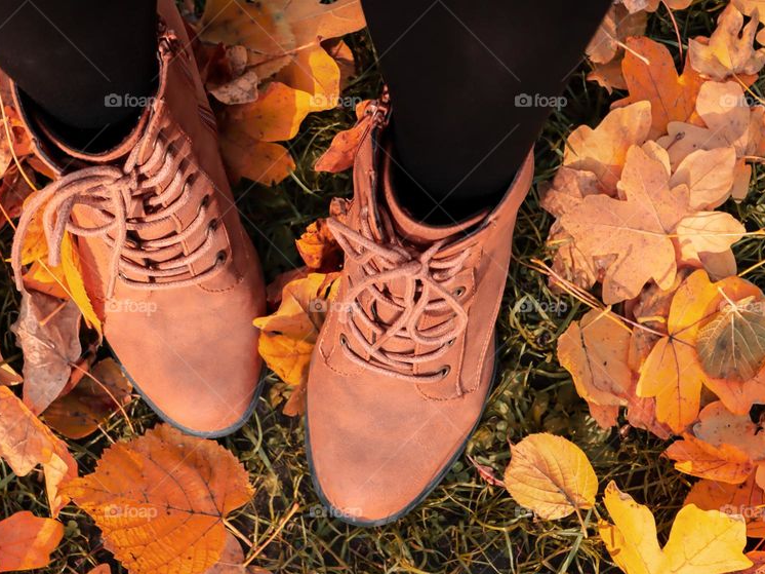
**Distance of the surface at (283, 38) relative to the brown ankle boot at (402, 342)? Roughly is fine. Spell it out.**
Twenty centimetres.

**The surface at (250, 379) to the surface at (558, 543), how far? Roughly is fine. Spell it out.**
Twenty centimetres.

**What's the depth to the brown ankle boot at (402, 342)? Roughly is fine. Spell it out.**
Sixty-one centimetres.

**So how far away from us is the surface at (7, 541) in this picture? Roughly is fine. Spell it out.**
Sixty-nine centimetres.

